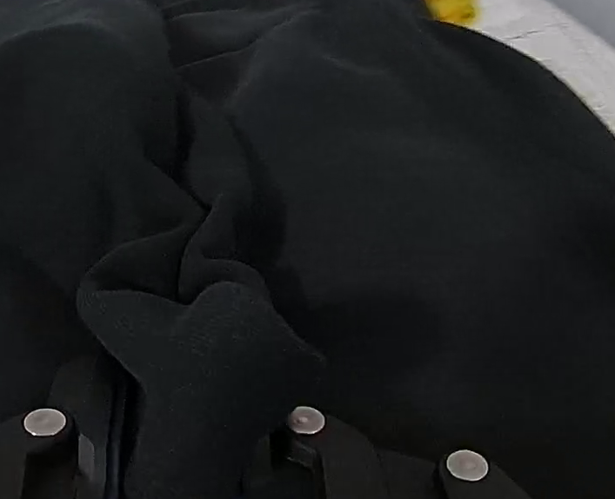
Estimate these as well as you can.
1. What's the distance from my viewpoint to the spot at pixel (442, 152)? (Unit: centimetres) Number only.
19.1
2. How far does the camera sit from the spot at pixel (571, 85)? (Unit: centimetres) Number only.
25.9
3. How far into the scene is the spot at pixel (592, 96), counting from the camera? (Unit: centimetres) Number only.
25.3
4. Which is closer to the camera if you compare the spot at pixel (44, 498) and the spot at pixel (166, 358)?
spot at pixel (44, 498)
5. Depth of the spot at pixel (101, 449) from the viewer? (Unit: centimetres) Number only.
7.9
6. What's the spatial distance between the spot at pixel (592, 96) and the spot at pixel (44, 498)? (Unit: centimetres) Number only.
29.2
